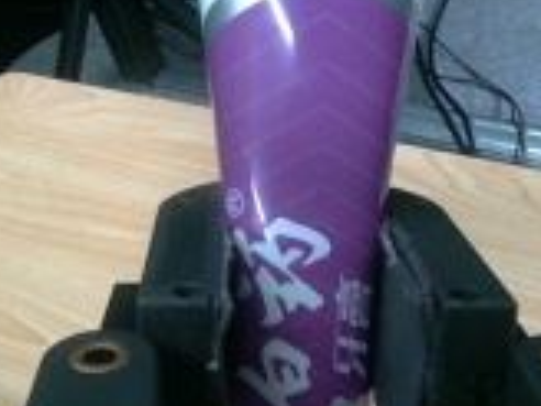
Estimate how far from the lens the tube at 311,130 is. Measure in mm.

85 millimetres

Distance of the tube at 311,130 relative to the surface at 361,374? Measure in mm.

32 millimetres

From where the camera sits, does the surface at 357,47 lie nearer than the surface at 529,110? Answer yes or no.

yes

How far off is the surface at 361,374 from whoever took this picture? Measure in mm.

92 millimetres

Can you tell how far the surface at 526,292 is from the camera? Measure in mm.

340 millimetres

